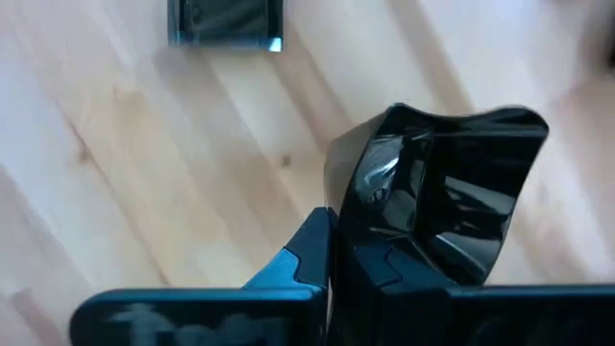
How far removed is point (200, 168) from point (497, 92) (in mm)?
194

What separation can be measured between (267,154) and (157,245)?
0.288 feet

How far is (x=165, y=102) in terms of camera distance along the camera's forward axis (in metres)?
0.185

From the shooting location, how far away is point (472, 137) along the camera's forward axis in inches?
4.24

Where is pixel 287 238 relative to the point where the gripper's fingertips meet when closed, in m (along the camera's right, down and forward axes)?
(-0.022, 0.024, 0.089)

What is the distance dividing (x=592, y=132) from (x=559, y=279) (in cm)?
10.3

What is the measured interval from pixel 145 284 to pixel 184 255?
3.1 cm

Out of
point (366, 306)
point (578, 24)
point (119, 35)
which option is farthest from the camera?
point (578, 24)

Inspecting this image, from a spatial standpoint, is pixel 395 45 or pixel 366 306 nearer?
pixel 366 306

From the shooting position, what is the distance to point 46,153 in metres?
0.182

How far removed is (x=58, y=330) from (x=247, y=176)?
0.493 ft

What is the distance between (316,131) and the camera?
194mm

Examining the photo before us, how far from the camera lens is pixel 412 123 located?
0.330 ft

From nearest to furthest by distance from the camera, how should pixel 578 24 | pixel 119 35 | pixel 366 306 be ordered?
pixel 366 306 → pixel 119 35 → pixel 578 24

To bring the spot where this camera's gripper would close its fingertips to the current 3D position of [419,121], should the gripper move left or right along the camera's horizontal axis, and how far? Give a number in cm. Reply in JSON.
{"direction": "right", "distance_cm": 2.6}

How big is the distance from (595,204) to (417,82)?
5.96 inches

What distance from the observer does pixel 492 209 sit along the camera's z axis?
0.386 ft

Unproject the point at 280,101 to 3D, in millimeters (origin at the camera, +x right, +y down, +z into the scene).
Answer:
(-16, -43, 190)

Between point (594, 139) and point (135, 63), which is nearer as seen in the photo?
point (135, 63)

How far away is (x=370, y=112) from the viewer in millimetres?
195

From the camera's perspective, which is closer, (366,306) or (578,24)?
(366,306)

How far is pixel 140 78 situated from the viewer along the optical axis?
182 millimetres

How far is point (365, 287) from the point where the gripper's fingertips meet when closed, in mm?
44

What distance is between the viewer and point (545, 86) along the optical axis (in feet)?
0.665

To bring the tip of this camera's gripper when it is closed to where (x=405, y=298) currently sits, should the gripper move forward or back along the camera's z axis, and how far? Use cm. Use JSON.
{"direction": "back", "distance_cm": 6.0}

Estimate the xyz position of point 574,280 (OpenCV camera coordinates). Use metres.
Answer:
(0.187, 0.076, 0.217)

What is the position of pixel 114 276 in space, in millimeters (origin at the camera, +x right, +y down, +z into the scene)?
(-117, 64, 191)
